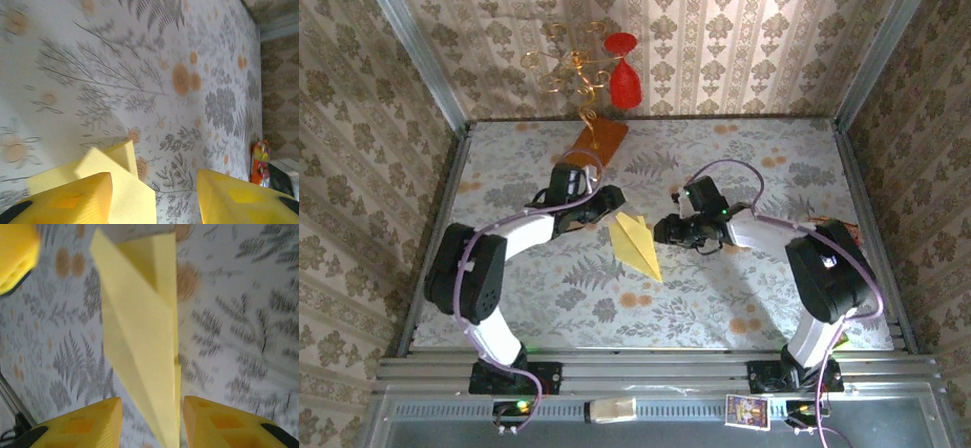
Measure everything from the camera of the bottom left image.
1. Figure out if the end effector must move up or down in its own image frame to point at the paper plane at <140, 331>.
Up
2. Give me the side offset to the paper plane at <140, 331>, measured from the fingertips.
0.9 centimetres to the left
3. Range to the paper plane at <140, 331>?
14.8 centimetres
